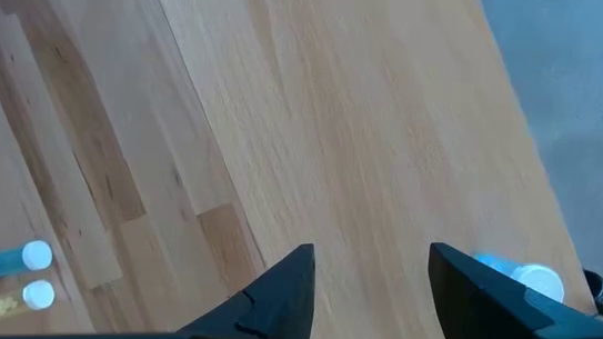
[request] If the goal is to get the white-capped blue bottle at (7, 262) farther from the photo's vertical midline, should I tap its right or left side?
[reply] right
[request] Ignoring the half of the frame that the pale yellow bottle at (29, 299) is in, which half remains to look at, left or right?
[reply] right
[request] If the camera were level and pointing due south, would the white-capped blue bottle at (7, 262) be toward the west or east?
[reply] east
